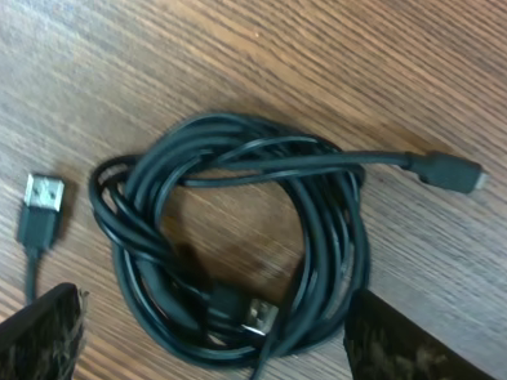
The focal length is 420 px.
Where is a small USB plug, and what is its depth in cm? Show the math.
Position in the image: (39, 228)
Endpoints: (18, 236), (52, 241)
Size in the image = sqrt((52 - 18)**2 + (241 - 236)**2) = 34 px
Physical size ~ 1.3 cm
Depth = focal length * physical size / size in the image = 420 * 1.3 / 34 = 16.1 cm
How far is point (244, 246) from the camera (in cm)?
16.9
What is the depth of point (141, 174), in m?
0.147
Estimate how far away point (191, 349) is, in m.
0.157
